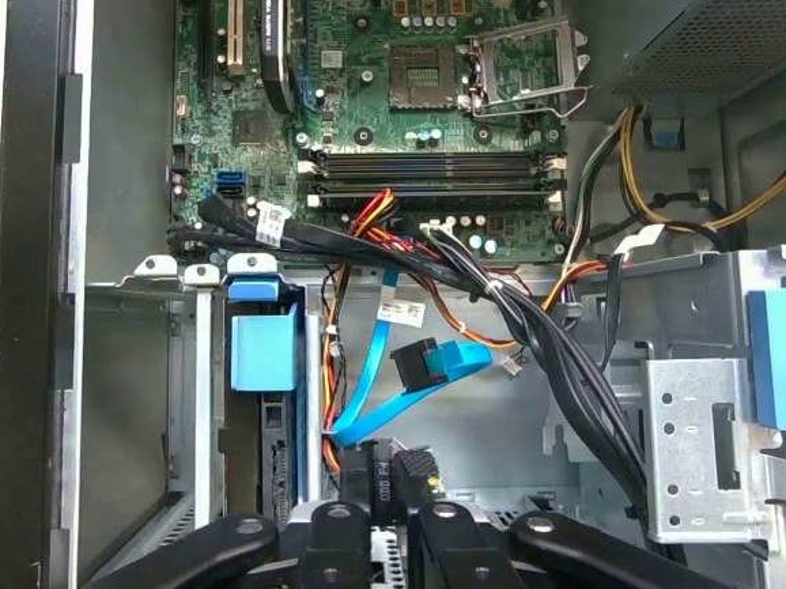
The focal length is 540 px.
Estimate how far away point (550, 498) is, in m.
0.331
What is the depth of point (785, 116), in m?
0.300
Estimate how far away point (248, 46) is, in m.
0.343
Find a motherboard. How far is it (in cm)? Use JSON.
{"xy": [340, 65], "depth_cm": 34.4}
